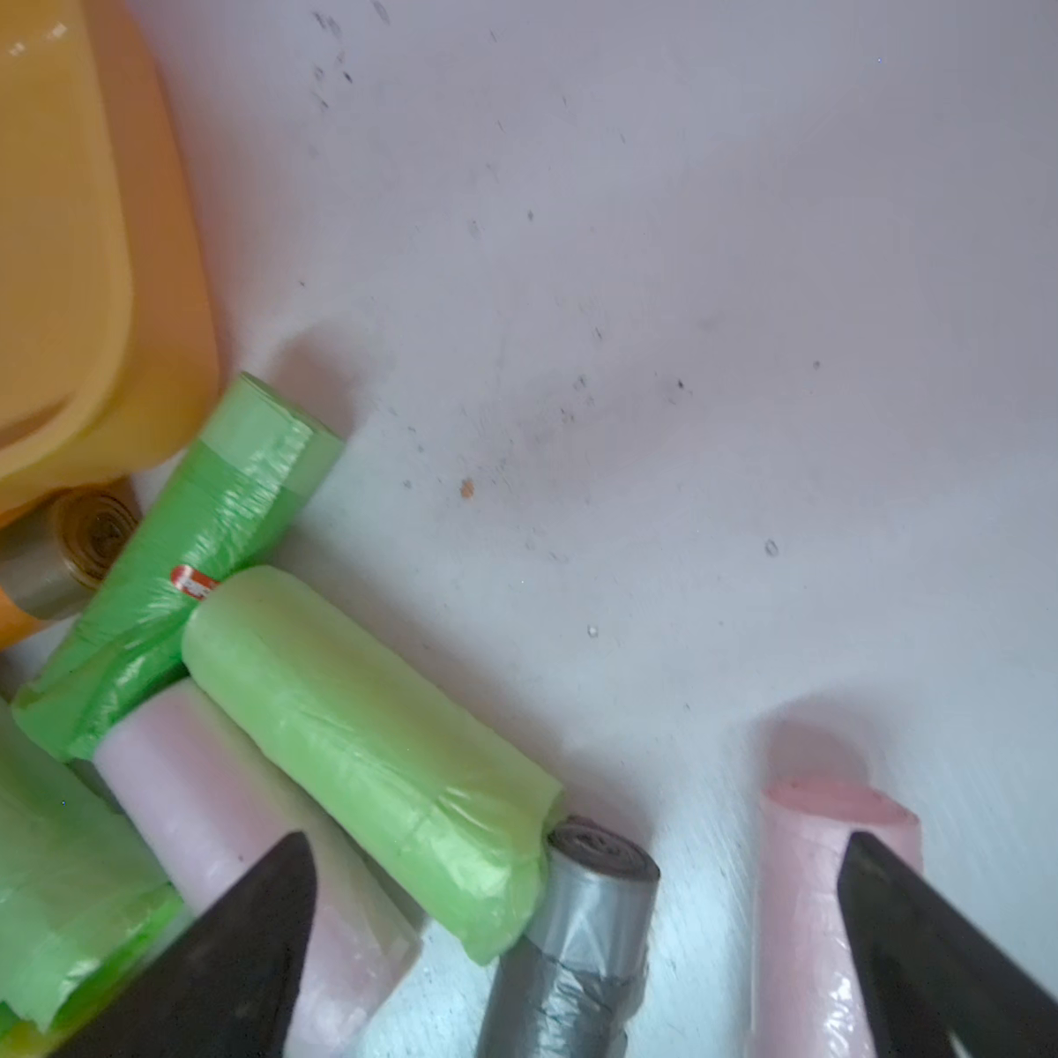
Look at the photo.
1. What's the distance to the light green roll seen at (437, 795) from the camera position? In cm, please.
That's 19.9 cm.
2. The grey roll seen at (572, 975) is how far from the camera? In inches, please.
Around 7.6 in.
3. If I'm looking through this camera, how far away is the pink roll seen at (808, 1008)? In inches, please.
Depth: 7.3 in.
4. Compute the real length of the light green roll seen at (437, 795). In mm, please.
It's about 152 mm long.
